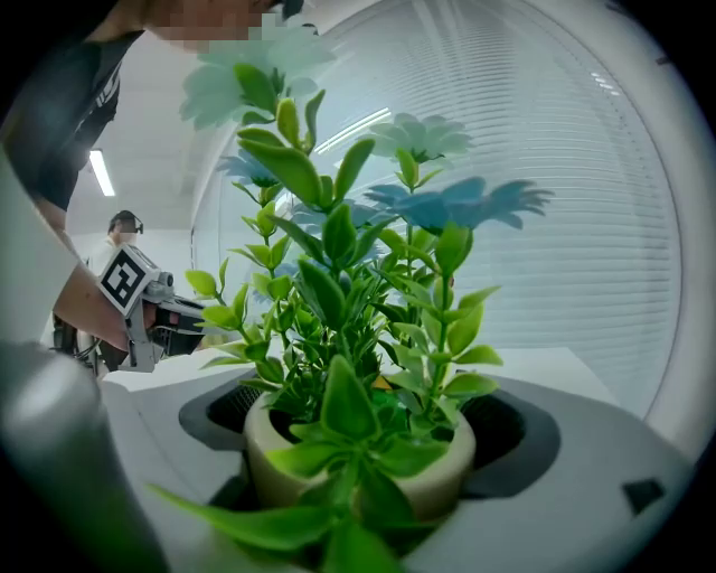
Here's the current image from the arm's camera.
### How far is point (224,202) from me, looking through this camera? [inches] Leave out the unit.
33.9

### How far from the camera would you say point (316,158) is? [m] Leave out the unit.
0.439

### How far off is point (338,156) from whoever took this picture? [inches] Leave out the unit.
15.4

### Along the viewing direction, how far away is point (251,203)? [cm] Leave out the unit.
66.4

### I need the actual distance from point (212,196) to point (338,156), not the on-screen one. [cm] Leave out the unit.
139.9

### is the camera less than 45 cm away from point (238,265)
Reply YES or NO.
NO

